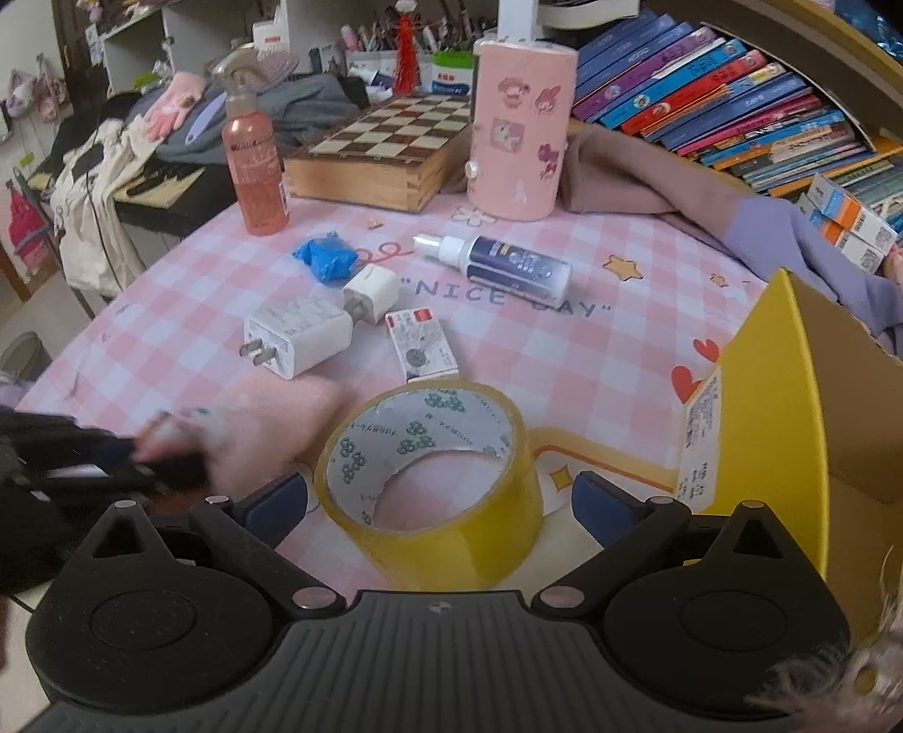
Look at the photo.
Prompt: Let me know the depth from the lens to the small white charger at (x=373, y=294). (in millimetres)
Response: 263 millimetres

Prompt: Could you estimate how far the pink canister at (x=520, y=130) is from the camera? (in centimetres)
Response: 29.7 centimetres

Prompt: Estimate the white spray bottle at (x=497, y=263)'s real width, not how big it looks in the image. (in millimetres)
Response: 34 millimetres

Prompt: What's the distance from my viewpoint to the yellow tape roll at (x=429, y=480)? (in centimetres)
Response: 21.4 centimetres

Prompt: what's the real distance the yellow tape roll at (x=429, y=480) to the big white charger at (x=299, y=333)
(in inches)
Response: 4.2 inches

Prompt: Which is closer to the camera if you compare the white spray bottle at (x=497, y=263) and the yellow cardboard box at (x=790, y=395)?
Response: The yellow cardboard box

